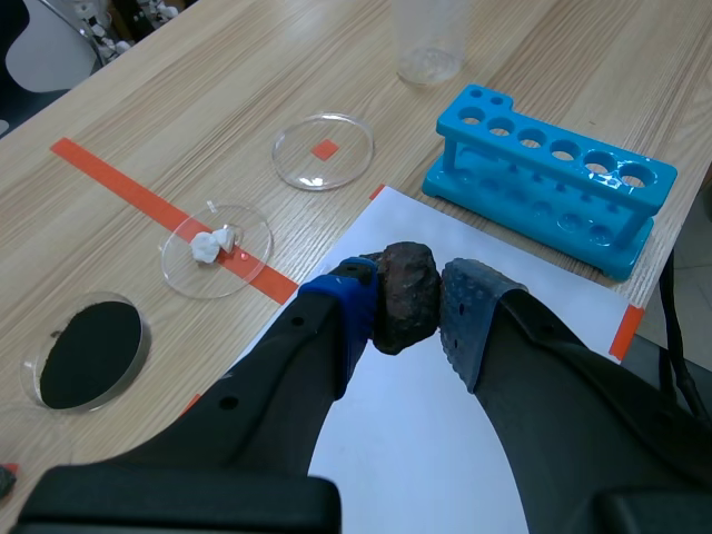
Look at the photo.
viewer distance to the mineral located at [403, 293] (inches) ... 5.0
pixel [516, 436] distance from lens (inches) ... 4.0
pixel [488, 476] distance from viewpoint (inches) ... 9.9
